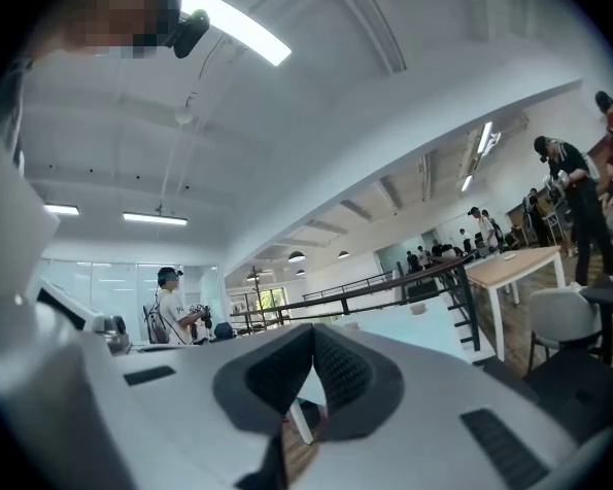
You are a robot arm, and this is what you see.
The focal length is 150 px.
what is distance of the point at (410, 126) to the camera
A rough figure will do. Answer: 1.2 m
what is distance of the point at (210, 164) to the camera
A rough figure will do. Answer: 2.6 m
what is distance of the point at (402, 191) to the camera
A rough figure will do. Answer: 4.9 m
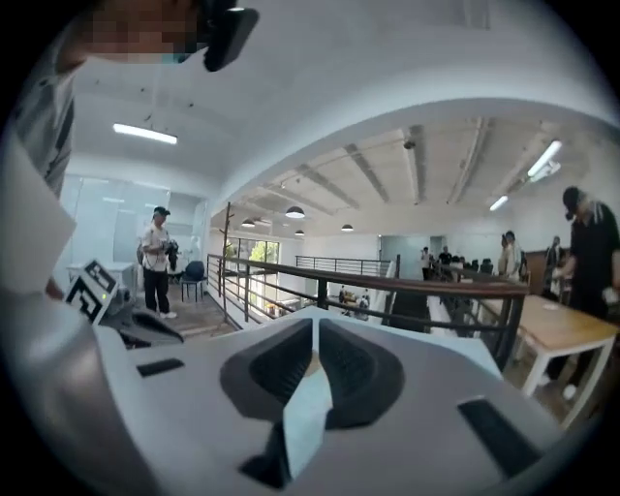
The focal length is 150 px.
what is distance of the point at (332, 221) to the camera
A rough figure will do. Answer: 6.8 m
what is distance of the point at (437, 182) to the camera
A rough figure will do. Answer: 3.6 m
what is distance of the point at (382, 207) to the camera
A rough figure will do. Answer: 5.8 m
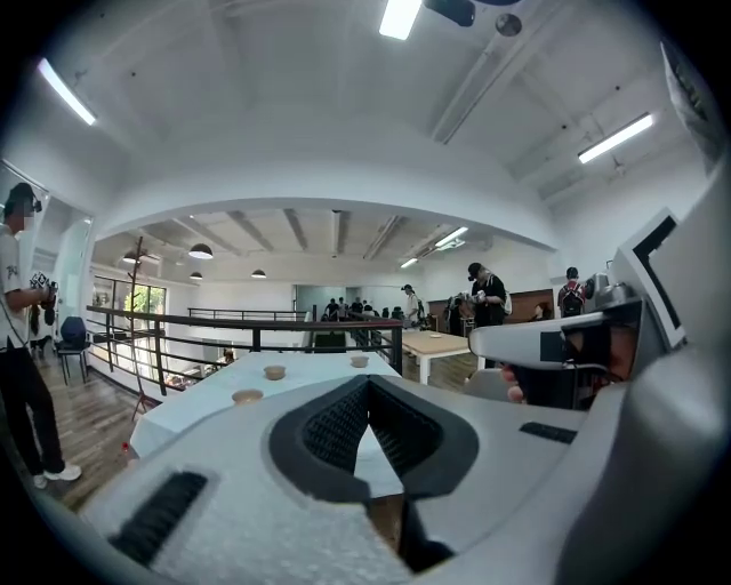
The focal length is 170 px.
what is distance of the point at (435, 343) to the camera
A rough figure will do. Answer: 1.7 m
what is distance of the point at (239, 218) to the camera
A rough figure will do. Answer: 3.9 m
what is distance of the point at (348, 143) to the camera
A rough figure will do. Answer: 1.6 m
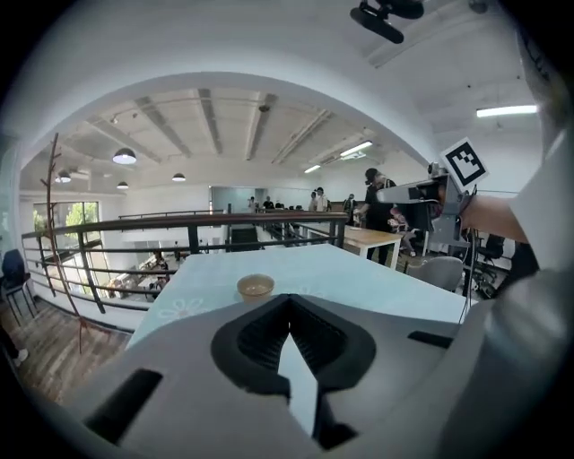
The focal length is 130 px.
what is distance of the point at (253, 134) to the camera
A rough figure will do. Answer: 3.7 m
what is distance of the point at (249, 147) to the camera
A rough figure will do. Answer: 4.5 m
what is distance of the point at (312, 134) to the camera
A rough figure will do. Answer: 3.7 m
